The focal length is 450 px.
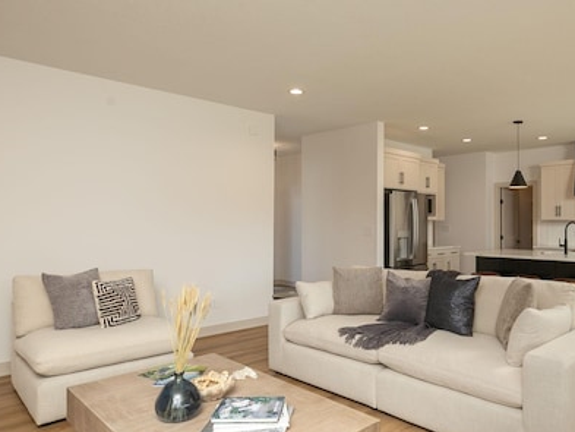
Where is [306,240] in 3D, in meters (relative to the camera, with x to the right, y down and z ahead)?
(0.33, 0.40, 6.94)

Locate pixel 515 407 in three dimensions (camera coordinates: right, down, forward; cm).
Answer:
(120, 101, 214)

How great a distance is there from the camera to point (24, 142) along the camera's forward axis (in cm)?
432

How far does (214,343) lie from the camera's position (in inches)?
187

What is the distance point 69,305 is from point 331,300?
200cm

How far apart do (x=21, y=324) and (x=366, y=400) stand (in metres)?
2.60

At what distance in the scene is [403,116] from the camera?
5563 mm

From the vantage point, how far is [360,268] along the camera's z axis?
3810 millimetres

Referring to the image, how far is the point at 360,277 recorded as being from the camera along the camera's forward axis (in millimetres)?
3732

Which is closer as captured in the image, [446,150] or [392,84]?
[392,84]

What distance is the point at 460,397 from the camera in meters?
2.37

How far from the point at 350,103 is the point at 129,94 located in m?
2.28

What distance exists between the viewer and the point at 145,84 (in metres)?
4.80

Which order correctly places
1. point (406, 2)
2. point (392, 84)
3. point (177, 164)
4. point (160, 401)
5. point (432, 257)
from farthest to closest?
point (432, 257)
point (177, 164)
point (392, 84)
point (406, 2)
point (160, 401)

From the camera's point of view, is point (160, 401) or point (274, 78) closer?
point (160, 401)

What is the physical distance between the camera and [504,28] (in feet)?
9.88

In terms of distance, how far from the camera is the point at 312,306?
3.68 meters

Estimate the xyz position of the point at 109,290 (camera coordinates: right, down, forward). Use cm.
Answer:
(-138, 60, 376)

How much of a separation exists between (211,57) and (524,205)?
768 cm

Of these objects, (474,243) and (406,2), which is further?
(474,243)

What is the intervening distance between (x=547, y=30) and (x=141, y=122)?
3.82 meters

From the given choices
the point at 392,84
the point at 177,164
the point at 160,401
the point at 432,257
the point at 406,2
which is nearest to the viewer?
the point at 160,401

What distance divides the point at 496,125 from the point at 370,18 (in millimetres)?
3653
